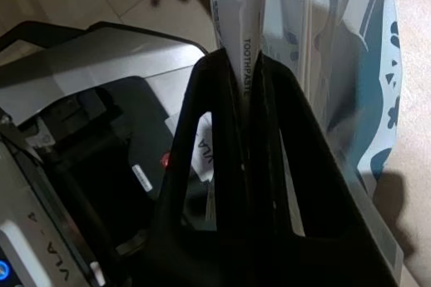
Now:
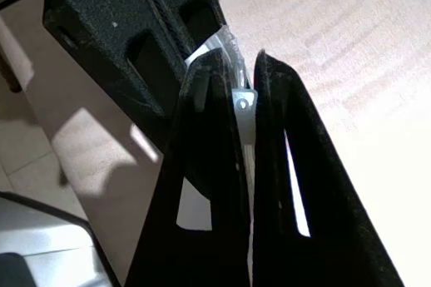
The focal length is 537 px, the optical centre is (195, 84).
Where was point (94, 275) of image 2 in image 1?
hidden
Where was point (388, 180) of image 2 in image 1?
out of view
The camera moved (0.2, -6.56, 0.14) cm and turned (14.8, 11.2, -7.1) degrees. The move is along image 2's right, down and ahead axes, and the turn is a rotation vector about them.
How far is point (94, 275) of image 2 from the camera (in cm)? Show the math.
Same point in image 1: hidden, so can't triangulate
Depth by eye ≈ 72.3 cm
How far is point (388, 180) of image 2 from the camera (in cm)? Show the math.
Same point in image 1: out of view, so can't triangulate
Depth by eye ≈ 25.2 cm
